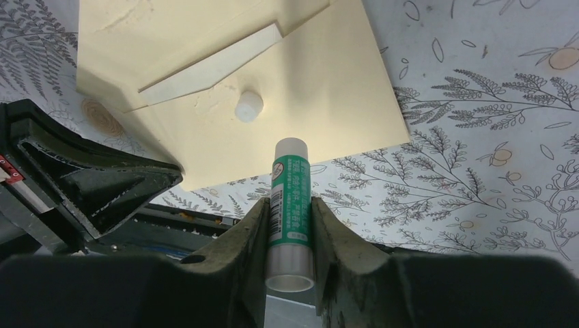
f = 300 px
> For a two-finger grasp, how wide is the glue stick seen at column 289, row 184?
17 mm.
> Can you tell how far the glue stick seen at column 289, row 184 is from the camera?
133 mm.
